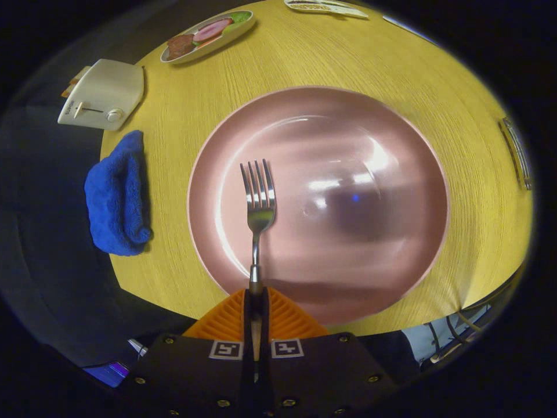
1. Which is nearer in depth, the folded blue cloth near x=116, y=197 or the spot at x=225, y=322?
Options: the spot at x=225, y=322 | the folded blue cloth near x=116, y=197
the spot at x=225, y=322
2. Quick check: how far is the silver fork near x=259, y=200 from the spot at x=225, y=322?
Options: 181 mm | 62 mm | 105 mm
105 mm
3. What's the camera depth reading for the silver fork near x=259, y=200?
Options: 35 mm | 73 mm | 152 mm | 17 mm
152 mm
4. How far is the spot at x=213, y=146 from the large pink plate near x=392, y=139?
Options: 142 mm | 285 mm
142 mm
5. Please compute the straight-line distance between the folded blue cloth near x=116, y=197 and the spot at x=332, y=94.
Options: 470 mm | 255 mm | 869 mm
255 mm
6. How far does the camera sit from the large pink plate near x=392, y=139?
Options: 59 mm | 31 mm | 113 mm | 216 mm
113 mm
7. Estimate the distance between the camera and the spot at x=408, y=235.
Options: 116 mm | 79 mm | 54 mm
116 mm
